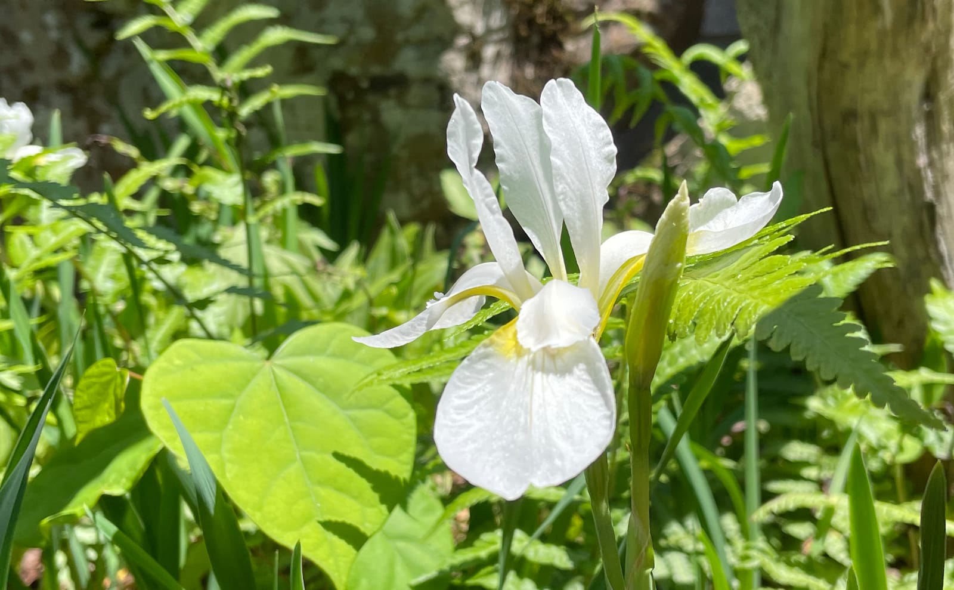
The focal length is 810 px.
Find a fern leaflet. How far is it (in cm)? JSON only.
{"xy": [836, 351], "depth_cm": 16.5}
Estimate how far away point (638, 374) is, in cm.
17.8
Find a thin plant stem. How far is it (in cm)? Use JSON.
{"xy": [639, 484], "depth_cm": 18.3}
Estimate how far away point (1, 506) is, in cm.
21.4
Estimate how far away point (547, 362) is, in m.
0.174
